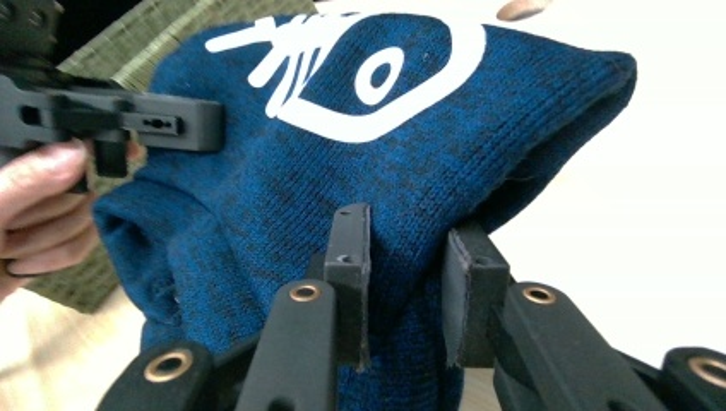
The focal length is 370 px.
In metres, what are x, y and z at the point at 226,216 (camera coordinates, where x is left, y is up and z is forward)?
(0.052, -0.004, 0.143)

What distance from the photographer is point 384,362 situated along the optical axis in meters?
0.09

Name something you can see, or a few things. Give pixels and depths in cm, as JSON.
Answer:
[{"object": "fabric", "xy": [403, 283], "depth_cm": 8.4}]

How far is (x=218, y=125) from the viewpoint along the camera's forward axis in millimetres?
180

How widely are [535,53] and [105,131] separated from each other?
179mm

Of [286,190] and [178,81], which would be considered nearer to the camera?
[286,190]

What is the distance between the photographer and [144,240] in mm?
180

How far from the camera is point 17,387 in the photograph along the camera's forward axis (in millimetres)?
306

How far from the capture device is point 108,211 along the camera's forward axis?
17.7cm

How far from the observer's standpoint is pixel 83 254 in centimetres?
21.8

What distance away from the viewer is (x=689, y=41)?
0.748ft

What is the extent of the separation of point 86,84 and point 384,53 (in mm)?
190

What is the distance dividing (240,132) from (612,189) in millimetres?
190

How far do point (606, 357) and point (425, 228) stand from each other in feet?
0.13

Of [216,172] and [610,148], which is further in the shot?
[610,148]

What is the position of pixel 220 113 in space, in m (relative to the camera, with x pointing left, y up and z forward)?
(0.069, 0.044, 0.180)

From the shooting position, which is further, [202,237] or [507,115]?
[202,237]

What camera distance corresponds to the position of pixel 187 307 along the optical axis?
0.436 ft
